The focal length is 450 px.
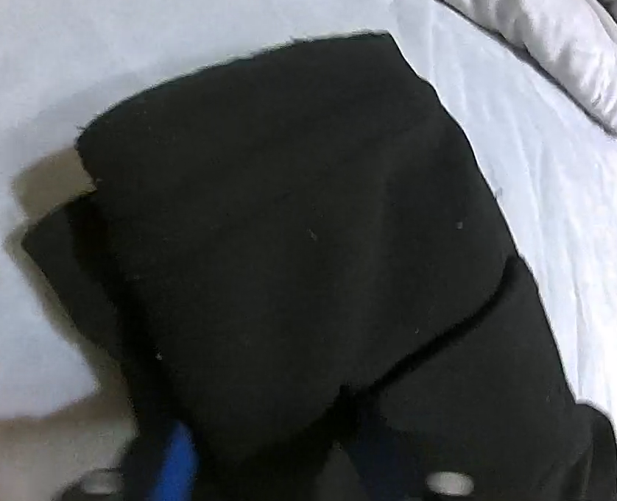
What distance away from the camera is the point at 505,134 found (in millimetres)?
337

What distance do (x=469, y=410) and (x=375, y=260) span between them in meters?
0.06

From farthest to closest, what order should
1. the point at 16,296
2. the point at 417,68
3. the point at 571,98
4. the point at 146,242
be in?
the point at 571,98 > the point at 417,68 > the point at 16,296 > the point at 146,242

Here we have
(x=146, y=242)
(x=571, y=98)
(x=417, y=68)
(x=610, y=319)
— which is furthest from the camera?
(x=571, y=98)

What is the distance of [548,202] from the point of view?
348 mm

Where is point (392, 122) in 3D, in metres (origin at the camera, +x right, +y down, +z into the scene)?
(0.026, -0.039, 0.133)

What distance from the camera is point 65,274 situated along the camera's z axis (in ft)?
0.39

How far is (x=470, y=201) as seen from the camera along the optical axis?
0.14 m

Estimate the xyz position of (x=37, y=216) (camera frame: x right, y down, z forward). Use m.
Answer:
(-0.088, -0.013, 0.130)

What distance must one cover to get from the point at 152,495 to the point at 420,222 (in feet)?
0.34

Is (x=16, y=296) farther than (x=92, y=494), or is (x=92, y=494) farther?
(x=16, y=296)

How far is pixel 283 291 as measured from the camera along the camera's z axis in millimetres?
109

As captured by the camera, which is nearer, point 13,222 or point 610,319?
point 13,222

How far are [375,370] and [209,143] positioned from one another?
7.3 cm

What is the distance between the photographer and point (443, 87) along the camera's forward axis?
0.976 ft

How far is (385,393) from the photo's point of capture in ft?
0.39

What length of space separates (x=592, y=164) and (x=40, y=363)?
0.58 metres

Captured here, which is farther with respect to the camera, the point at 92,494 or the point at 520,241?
the point at 520,241

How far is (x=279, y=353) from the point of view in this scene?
107 mm

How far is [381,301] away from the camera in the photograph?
12.1 centimetres

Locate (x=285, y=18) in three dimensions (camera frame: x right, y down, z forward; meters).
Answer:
(-0.011, -0.125, 0.221)

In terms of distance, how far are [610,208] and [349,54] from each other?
0.48m
